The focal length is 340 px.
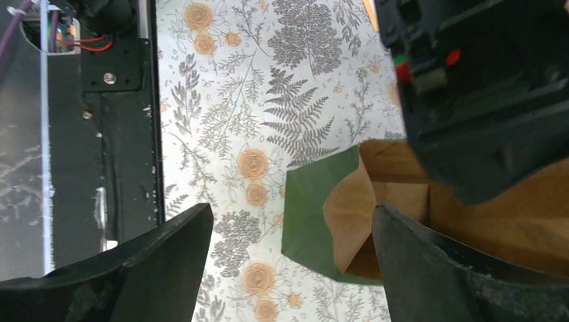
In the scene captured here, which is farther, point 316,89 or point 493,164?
point 316,89

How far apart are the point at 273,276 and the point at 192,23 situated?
0.35 meters

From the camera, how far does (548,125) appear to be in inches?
3.53

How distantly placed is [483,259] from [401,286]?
32mm

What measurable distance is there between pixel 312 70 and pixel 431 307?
42.5 cm

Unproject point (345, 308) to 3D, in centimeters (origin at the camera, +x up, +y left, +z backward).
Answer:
(-19.3, -8.0, -43.6)

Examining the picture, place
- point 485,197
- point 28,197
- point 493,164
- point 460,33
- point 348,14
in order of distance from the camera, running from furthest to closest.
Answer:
point 348,14 > point 28,197 > point 485,197 > point 493,164 > point 460,33

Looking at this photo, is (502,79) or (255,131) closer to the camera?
(502,79)

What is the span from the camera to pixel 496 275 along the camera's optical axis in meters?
0.07

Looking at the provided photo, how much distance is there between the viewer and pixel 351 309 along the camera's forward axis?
1.431ft

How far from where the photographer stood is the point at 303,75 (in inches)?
18.63

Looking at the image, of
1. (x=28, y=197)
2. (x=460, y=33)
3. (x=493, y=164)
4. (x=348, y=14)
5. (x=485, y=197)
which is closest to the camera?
(x=460, y=33)

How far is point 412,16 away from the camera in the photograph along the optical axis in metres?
0.11

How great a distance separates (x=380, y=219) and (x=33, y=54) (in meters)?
0.49

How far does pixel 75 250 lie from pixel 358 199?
0.36 metres

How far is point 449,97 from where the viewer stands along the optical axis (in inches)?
4.09

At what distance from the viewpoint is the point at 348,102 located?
476 millimetres

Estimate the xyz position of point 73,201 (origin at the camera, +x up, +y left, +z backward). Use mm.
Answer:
(-49, 254, -408)

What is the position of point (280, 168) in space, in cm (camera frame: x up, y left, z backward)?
(-1.1, 0.4, -45.0)

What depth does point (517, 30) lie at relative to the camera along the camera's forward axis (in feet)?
0.32

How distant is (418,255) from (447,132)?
0.04 meters

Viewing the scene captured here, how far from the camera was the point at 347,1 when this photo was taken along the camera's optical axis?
1.636ft

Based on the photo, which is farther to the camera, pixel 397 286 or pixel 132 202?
pixel 132 202
